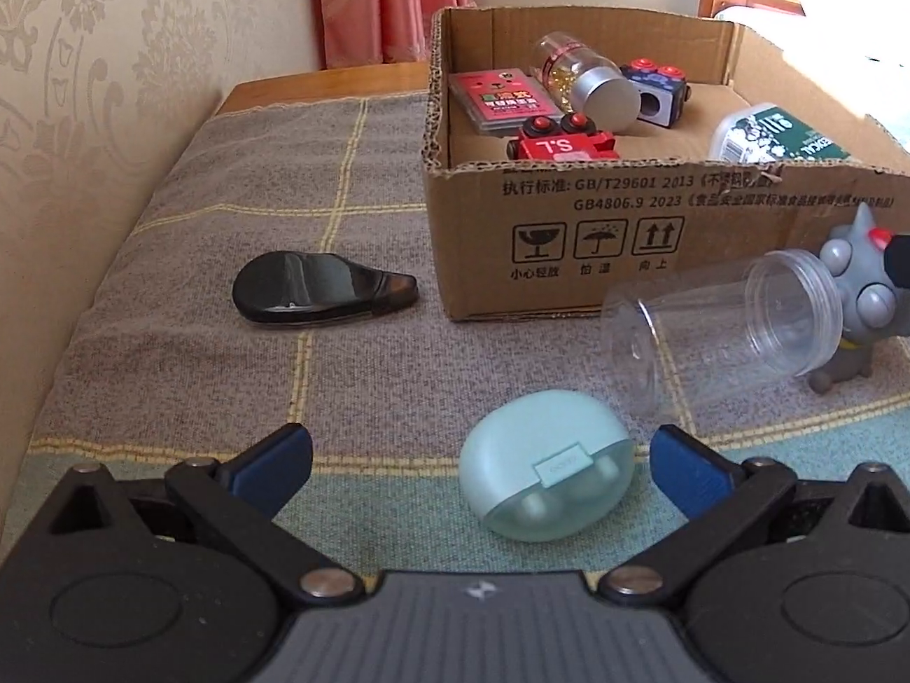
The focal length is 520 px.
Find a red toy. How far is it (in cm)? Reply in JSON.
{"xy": [561, 143], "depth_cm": 24.6}
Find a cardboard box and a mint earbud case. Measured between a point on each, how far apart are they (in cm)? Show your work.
Cardboard box: at (628, 228), depth: about 19.5 cm
Mint earbud case: at (547, 483), depth: about 15.7 cm
Gap in the image plane: about 9.3 cm
Depth gap = 19.5 - 15.7 = 3.8 cm
Straight-line distance = sqrt(gap in the image plane^2 + depth gap^2) = sqrt(9.3^2 + 3.8^2) = 10.0 cm
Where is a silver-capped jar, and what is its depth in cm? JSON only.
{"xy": [586, 73], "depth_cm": 29.3}
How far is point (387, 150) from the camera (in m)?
0.330
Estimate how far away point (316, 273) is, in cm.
23.7
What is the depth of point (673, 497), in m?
0.119
